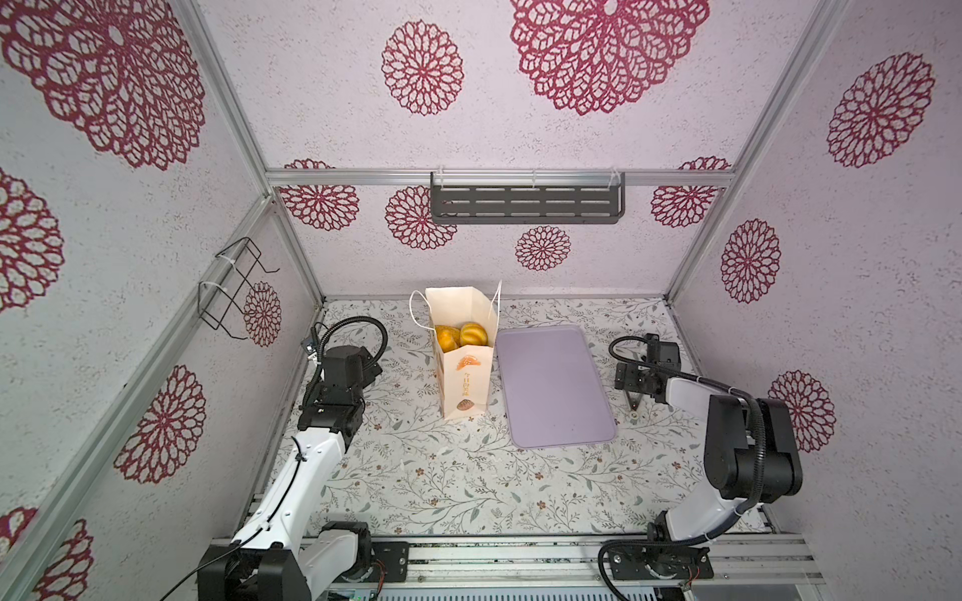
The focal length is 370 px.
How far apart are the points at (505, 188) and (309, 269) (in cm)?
66.5
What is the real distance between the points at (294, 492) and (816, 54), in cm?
120.2
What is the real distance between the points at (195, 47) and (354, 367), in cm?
70.6
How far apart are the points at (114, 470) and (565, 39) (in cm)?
109.8
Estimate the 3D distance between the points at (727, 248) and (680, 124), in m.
0.363
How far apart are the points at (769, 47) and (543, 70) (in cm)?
45.3
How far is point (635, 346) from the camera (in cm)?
111.5
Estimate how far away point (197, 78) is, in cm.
74.2
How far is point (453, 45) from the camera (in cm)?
75.3
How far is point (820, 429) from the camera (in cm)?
74.5
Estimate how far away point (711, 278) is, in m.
1.089
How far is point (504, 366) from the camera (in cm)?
106.0
